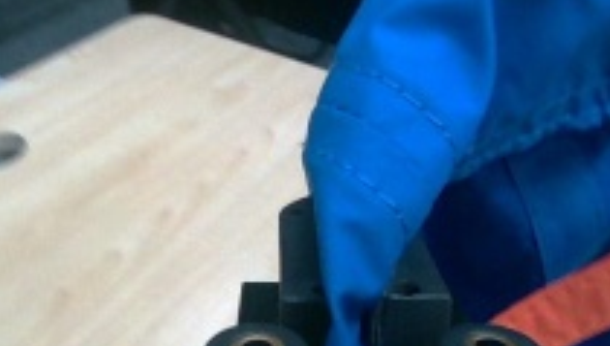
How much distance separates the camera from the spot at column 216, row 146? Tell me briefly. Answer: Approximately 49.2 centimetres.
What is the depth value of the spot at column 53, row 30? Tell me briefly. Answer: Its depth is about 205.0 centimetres.
What's the camera depth reading for the spot at column 140, row 7? Tell me briefly. Answer: About 164.5 centimetres from the camera.
How far is the spot at column 373, row 315 from me, looking through this camera? Tell me briefly. Answer: Around 7.7 centimetres.
What depth does the camera see the spot at column 193, row 222 at? Tell me briefly. Answer: 42.3 centimetres.
Are the camera and the spot at column 271, row 164 separated by more than 70 centimetres? Answer: no
What's the straight distance from the spot at column 373, row 315 over to the spot at column 53, row 30? Tell me briefly. Answer: Close to 219.3 centimetres.
